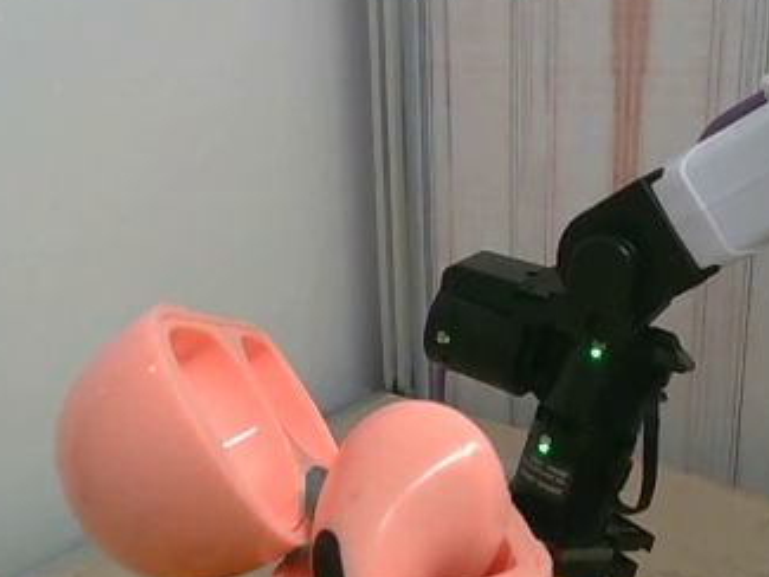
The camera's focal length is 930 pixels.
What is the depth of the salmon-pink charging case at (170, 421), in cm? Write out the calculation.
True span ≈ 1.9 cm
Edge pixels: (118, 337), (260, 563)
Span in pixels = √((260 − 118)² + (563 − 337)²) = 267 px
Distance from the camera = focal length × true span ÷ span in pixels = 930 × 1.9 ÷ 267 = 6.6 cm
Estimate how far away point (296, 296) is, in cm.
98.9
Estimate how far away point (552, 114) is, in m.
0.871
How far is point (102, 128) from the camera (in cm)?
76.7
